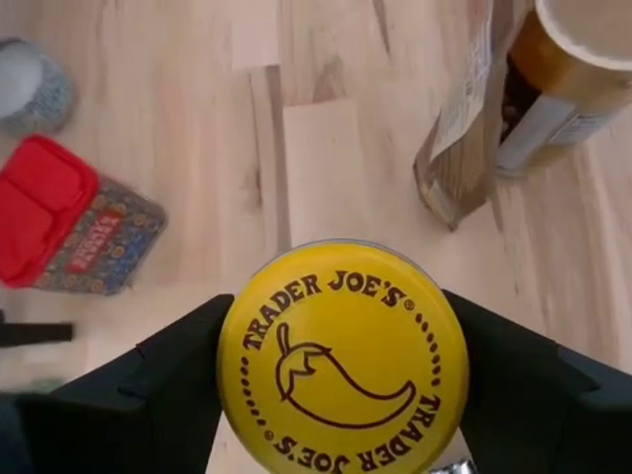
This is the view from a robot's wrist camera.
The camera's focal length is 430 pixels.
Estimate depth: the yellow lid at pixel 341,356. Measure in centimeters. Spell it out.
=> eight centimetres
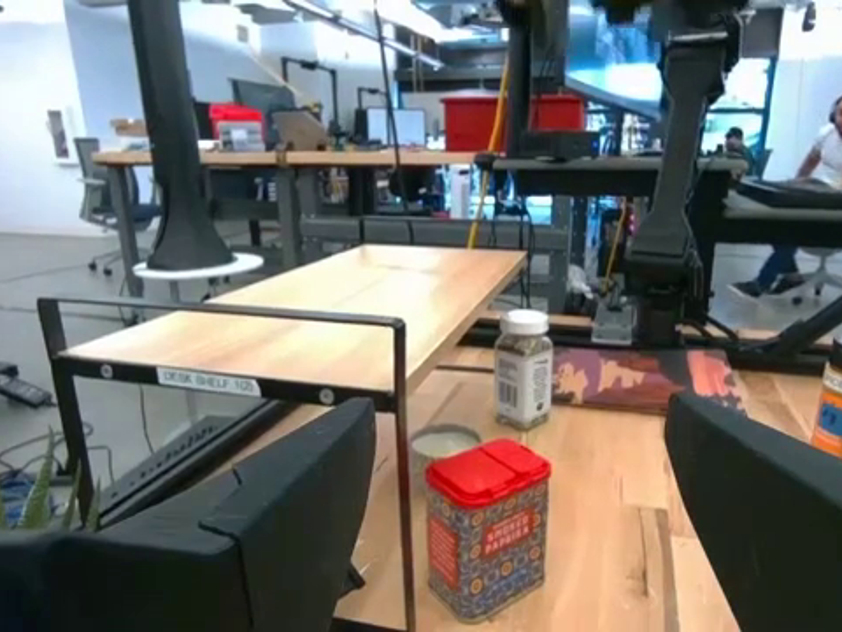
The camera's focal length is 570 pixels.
Estimate depth: the red tin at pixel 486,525. Measure in centimeters. Spell it out.
=> thirty centimetres
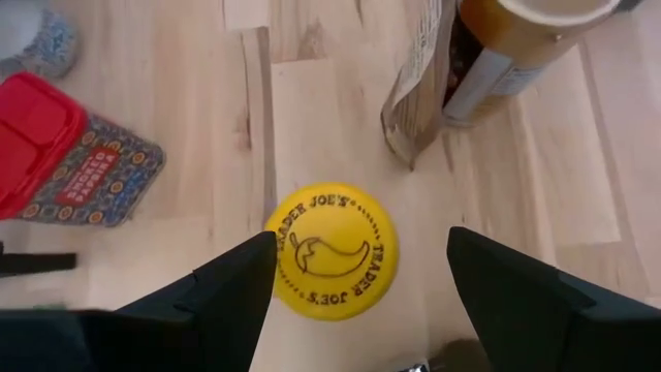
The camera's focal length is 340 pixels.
Estimate depth: the round yellow-lidded jar. Measure in centimeters. Spell it out.
=> eleven centimetres
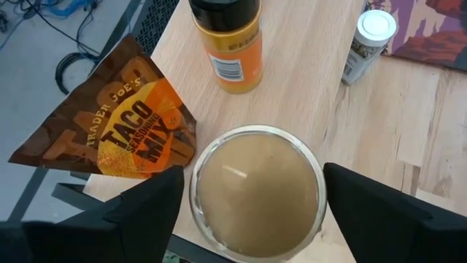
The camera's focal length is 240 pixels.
Estimate depth: the tan-lidded spice jar. Measure in centimeters. Spell it out.
=> nine centimetres
